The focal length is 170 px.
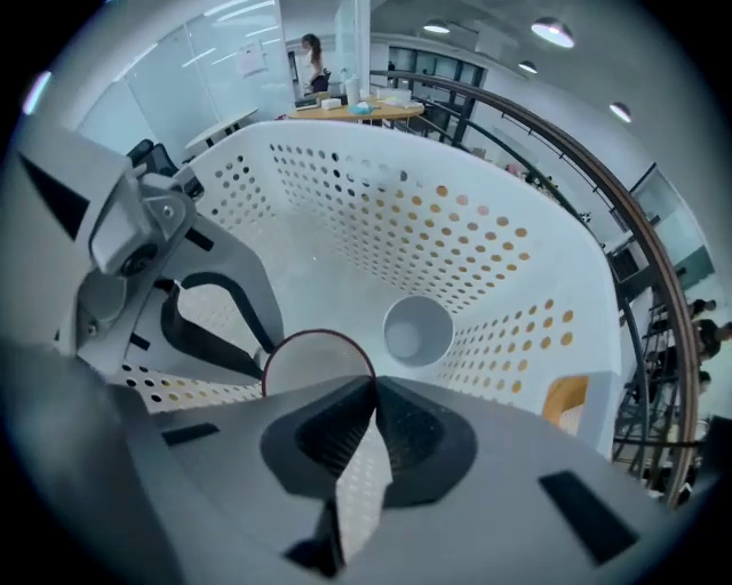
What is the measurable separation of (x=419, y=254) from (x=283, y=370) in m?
0.161

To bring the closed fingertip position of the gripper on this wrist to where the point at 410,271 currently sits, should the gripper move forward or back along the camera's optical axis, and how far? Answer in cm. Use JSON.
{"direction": "forward", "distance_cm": 9.6}

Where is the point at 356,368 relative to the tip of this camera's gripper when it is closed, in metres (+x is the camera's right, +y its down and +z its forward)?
(-0.007, 0.004, 0.012)

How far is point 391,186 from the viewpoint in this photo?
128 millimetres

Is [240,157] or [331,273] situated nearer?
[240,157]

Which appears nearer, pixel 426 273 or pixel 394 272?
pixel 426 273

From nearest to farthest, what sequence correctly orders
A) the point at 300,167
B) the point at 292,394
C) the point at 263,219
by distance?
the point at 292,394
the point at 300,167
the point at 263,219

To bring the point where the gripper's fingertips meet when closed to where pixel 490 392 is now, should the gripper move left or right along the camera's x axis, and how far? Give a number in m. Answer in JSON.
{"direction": "right", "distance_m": 0.095}

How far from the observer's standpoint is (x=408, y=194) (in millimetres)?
126

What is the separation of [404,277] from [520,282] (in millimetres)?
131

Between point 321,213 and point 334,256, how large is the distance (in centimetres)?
7.7

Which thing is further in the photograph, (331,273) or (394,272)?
(331,273)

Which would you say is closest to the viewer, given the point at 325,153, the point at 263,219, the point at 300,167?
the point at 325,153

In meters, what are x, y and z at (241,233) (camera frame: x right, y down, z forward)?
(-0.178, -0.077, 0.190)

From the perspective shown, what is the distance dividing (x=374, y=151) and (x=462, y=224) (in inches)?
3.49

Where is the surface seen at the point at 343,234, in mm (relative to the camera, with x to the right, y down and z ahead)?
(-40, -72, 211)

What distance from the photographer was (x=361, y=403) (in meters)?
0.092

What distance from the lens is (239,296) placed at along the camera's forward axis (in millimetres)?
83

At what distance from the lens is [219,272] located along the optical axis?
6.8 cm

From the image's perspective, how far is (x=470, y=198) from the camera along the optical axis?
10.2cm

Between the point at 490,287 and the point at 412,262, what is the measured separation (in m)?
0.085

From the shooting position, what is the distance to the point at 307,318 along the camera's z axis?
0.243 metres

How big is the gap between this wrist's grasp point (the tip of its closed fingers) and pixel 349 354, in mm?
19

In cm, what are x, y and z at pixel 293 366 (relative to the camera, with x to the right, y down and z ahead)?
(-6.0, 5.6, 11.4)

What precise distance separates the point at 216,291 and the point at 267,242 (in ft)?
0.337

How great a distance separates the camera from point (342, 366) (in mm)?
119

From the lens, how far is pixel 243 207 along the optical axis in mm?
172
